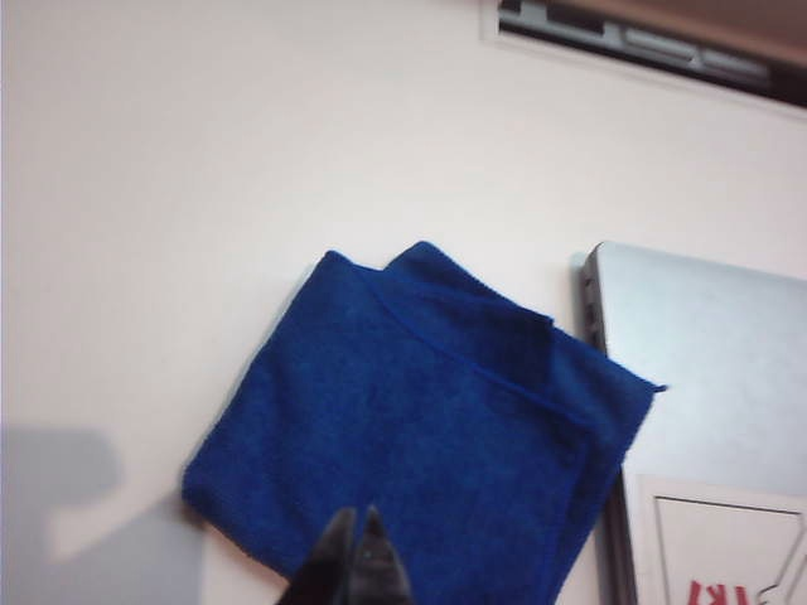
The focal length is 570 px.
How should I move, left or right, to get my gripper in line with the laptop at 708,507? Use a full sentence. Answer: With the gripper as reference, the laptop at 708,507 sits to the right.
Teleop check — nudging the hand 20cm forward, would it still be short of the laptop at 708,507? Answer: No
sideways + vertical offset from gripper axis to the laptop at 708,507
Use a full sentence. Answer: The alignment correction needed for the laptop at 708,507 in the tool frame is 14.2cm to the right and 12.9cm down.
